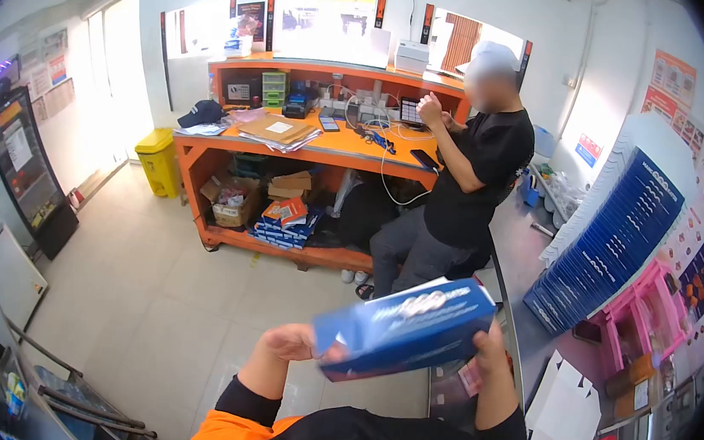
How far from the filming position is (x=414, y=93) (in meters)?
1.320

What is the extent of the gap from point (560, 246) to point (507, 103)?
543 mm

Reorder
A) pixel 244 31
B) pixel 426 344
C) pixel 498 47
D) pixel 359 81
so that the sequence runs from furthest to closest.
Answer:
1. pixel 359 81
2. pixel 244 31
3. pixel 498 47
4. pixel 426 344

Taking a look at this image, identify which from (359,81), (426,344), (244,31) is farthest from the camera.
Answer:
(359,81)

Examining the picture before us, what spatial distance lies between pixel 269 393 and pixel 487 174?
867 millimetres

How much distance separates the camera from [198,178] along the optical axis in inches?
57.30

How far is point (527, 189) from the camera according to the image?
3.507 ft

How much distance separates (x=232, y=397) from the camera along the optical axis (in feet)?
1.036

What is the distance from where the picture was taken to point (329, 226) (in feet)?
6.237

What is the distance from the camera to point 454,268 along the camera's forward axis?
3.174 ft

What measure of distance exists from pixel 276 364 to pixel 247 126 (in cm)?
113.3

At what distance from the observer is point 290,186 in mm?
1799

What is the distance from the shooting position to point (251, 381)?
307 millimetres

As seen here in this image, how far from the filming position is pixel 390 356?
0.284 m

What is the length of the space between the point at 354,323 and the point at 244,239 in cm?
153.6

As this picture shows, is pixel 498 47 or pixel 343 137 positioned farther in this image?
pixel 343 137

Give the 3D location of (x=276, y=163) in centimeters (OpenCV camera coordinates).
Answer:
(-55.8, -41.9, 187.2)

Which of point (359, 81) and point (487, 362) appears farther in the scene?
point (359, 81)

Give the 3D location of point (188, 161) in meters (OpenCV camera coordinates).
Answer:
(-0.943, -0.340, 1.282)

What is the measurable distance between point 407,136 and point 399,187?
0.613m

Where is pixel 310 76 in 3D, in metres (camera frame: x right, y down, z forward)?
(-0.288, -1.022, 1.649)

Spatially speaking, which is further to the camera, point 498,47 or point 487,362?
point 498,47

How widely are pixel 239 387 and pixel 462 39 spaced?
3120 mm
